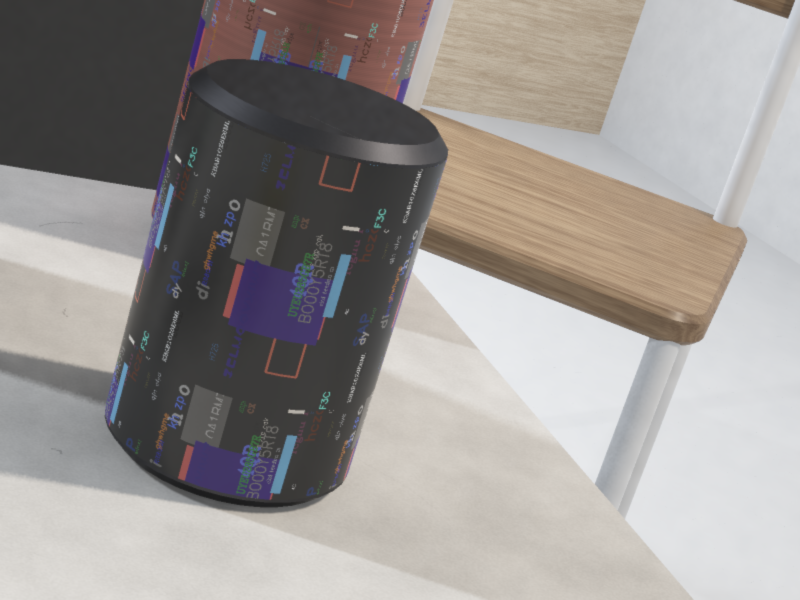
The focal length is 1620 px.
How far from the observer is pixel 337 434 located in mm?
453

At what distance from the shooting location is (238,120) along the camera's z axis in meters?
0.415

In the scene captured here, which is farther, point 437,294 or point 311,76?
point 437,294

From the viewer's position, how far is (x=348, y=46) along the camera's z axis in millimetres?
583

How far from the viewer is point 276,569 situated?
425 mm

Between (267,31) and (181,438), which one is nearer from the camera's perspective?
(181,438)

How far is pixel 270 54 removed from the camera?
0.583 m

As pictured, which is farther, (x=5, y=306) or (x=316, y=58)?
(x=316, y=58)

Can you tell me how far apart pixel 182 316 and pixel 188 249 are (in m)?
0.018

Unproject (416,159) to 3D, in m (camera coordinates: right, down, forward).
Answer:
(0.004, -0.037, 0.426)

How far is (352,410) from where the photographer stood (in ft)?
1.490

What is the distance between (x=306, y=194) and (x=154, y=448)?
3.40 inches

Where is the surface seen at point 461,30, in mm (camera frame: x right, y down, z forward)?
(151, -661, 3966)

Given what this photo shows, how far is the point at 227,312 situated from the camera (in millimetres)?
427

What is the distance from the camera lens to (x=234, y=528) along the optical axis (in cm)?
43.8

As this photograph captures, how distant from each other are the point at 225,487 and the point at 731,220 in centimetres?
138.2

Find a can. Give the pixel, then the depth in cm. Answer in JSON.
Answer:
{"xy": [271, 281], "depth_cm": 42.3}

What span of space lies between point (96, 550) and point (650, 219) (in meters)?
1.331
